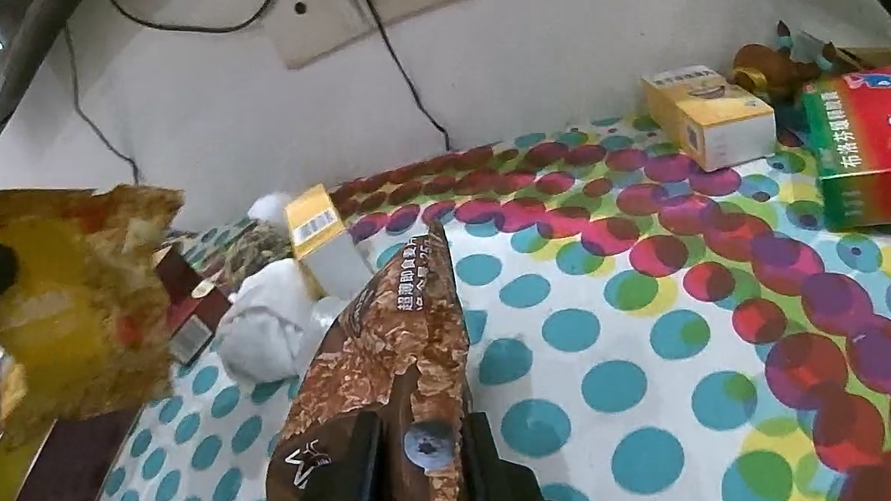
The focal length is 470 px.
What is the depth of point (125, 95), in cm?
39.8
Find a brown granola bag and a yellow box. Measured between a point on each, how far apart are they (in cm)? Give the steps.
Brown granola bag: pixel (393, 355), depth ≈ 13.0 cm
Yellow box: pixel (322, 242), depth ≈ 23.3 cm
Difference in the image plane ≈ 6.3 cm
Depth difference = 23.3 - 13.0 = 10.3 cm
Distance = √(difference in the image plane² + depth difference²) = √(6.3² + 10.3²) = 12.1 cm
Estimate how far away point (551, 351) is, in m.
0.18
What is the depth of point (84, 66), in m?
0.38
